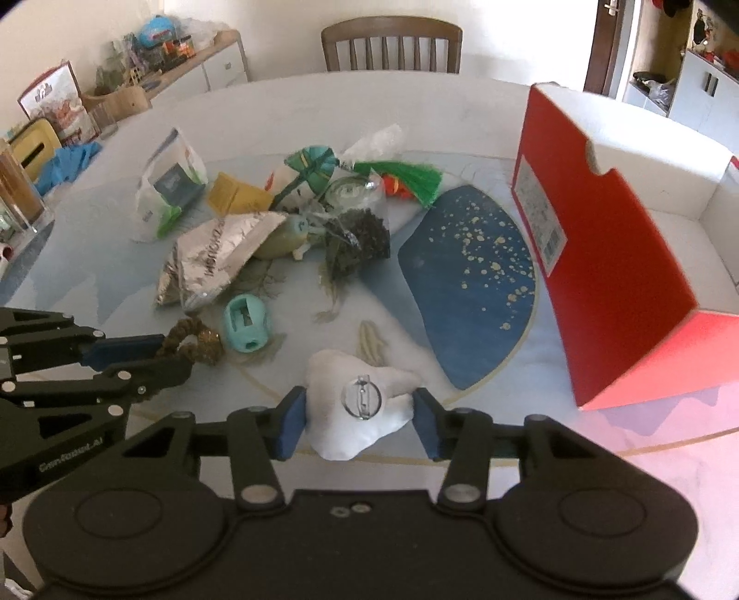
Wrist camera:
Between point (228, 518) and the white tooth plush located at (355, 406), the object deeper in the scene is the white tooth plush located at (355, 406).
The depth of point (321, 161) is twenty-three centimetres.
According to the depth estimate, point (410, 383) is fifteen centimetres from the camera.
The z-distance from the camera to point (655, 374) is thirteen centimetres.
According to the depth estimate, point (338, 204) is twenty-six centimetres from the camera.
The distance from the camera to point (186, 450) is seven centimetres.
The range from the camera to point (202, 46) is eighty-one centimetres.
